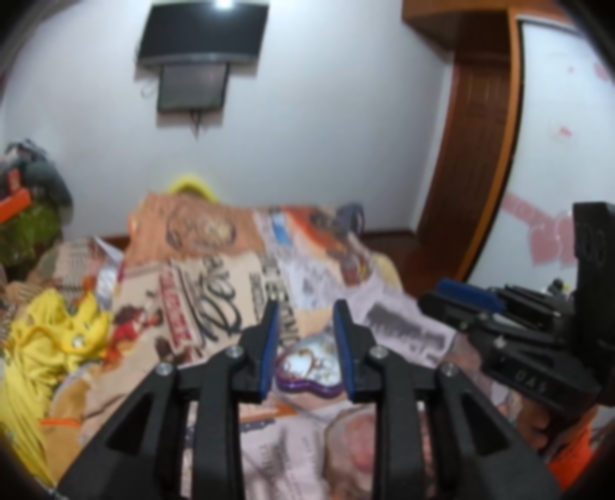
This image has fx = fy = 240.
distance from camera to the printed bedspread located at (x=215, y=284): 43.1 cm
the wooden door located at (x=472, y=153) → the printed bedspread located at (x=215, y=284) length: 208.5 cm
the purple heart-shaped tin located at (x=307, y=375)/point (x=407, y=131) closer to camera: the purple heart-shaped tin located at (x=307, y=375)
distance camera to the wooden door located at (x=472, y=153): 151.2 cm
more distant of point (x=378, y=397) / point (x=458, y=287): point (x=458, y=287)
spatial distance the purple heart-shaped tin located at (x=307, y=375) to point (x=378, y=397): 25.3 cm
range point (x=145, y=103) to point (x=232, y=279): 127.9 cm
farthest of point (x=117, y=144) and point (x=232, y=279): point (x=117, y=144)
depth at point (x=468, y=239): 165.5 cm
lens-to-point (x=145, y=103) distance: 91.8 cm
